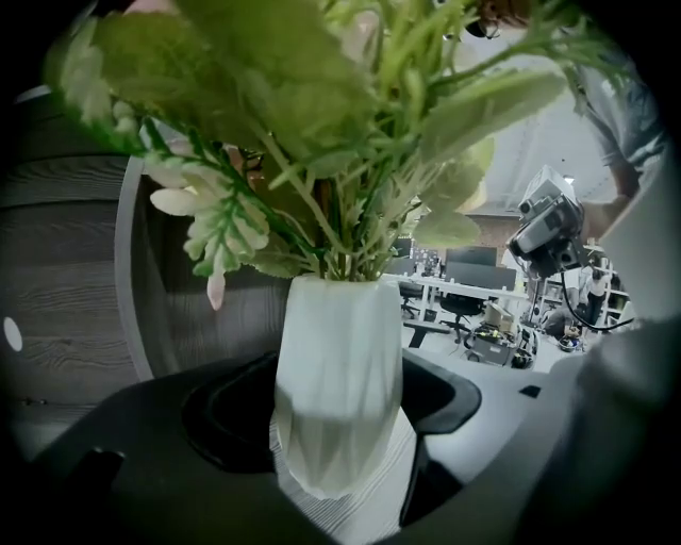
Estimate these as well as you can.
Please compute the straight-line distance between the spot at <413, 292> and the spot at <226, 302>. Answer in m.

It's about 2.321 meters.

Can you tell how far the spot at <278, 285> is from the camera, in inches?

That's 9.4 inches.

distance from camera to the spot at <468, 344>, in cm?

The depth is 129.5 centimeters.

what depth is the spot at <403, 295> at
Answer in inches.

It's about 91.2 inches away.

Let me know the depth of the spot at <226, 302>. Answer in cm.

18.0 centimeters or so.

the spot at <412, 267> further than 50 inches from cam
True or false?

true

